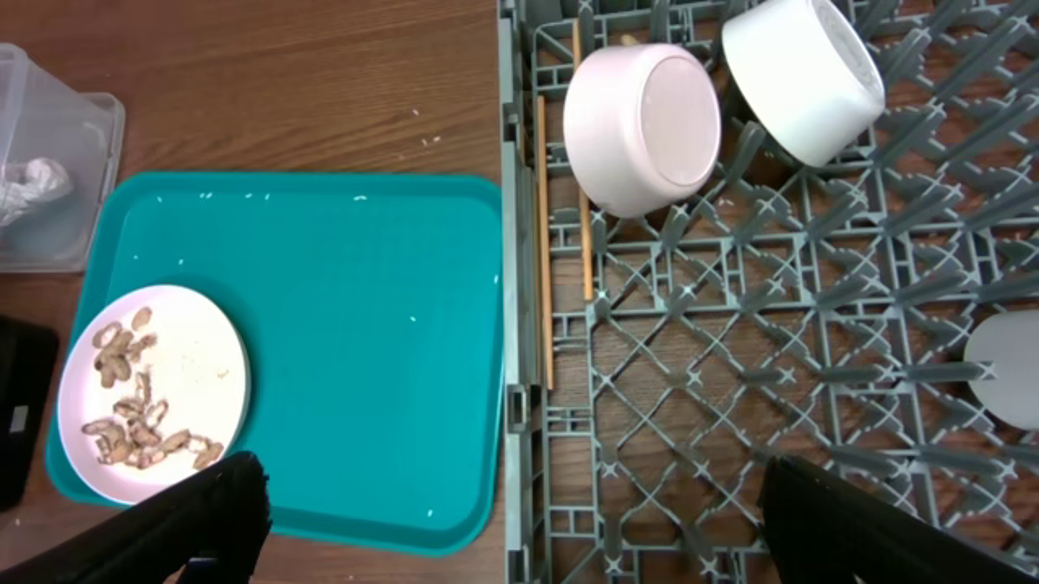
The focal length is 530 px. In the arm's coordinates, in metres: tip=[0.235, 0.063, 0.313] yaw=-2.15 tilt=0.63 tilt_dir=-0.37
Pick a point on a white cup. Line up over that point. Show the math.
White cup: pixel (640, 111)
Going straight down, the gripper lands at: (577, 410)
Error right in the image ≈ 0.044 m
Error up in the image ≈ 0.178 m
Image right, in the arm's axes = (cos(yaw), sin(yaw)) = (cos(-2.15), sin(-2.15)) = (-0.547, -0.837)
Image up, in the arm's axes = (-sin(yaw), cos(yaw)) = (0.837, -0.547)
Move = error right × image right + error up × image up = 0.044 × (-0.547, -0.837) + 0.178 × (0.837, -0.547) = (0.125, -0.134) m
Target = tip + move = (0.235, 0.063) + (0.125, -0.134) = (0.360, -0.071) m
Distance to move = √(0.125² + (-0.134)²) = 0.183 m
Lined up already (within 0.02 m)? 0.183 ≥ 0.02, so no
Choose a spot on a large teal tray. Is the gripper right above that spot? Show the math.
Large teal tray: pixel (344, 261)
Going straight down, the gripper lands at: (577, 410)
Error right in the image ≈ -0.204 m
Error up in the image ≈ 0.124 m
Image right, in the arm's axes = (cos(yaw), sin(yaw)) = (cos(-2.15), sin(-2.15)) = (-0.547, -0.837)
Image up, in the arm's axes = (-sin(yaw), cos(yaw)) = (0.837, -0.547)
Move = error right × image right + error up × image up = -0.204 × (-0.547, -0.837) + 0.124 × (0.837, -0.547) = (0.215, 0.103) m
Target = tip + move = (0.235, 0.063) + (0.215, 0.103) = (0.450, 0.166) m
Distance to move = √(0.215² + 0.103²) = 0.238 m
Lined up (within 0.02 m)? 0.238 ≥ 0.02, so no
